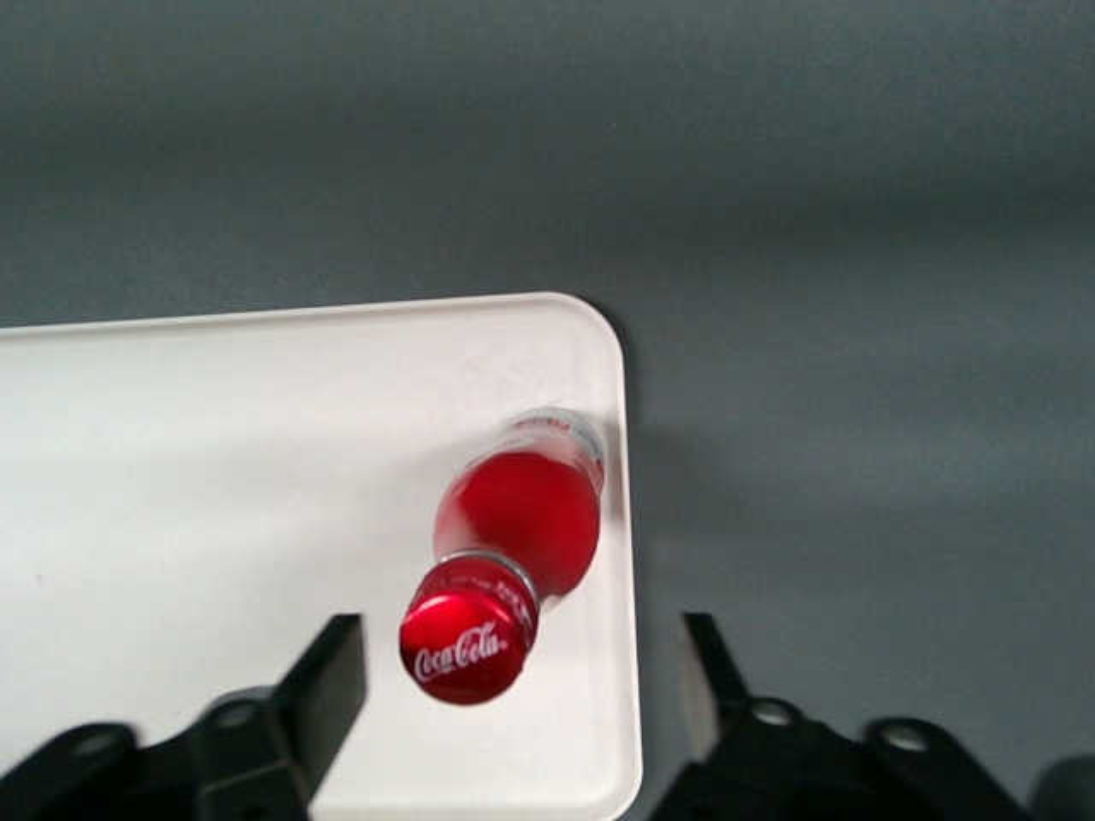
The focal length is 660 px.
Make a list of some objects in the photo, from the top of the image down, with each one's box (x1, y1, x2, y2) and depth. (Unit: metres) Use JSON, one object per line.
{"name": "white plastic tray", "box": [0, 294, 642, 821], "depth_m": 0.324}
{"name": "red Coca-Cola bottle", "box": [400, 409, 604, 705], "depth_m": 0.183}

